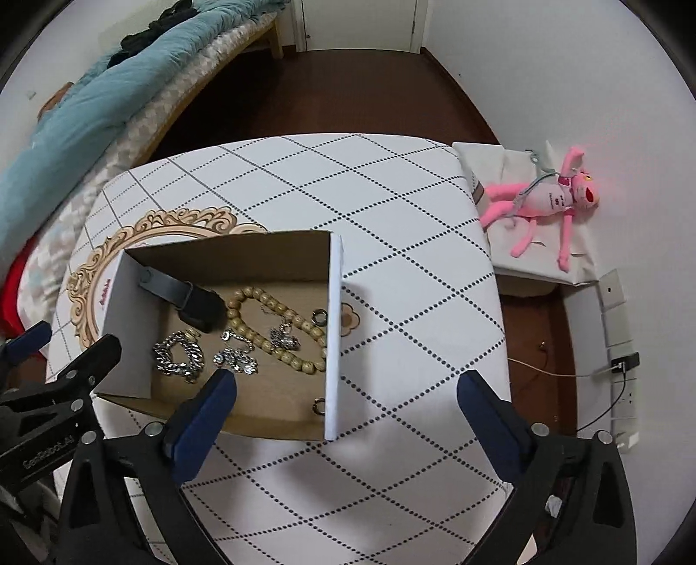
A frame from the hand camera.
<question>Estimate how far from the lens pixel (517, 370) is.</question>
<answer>604 mm</answer>
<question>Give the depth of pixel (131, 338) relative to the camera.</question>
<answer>169 mm</answer>
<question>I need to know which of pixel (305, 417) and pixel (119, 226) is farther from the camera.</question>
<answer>pixel (119, 226)</answer>
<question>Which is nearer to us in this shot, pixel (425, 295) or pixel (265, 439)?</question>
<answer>pixel (265, 439)</answer>
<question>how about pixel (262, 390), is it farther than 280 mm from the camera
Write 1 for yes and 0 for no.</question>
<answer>0</answer>
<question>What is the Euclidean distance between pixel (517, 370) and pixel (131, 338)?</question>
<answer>799 mm</answer>
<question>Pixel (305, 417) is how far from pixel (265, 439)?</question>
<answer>38 mm</answer>
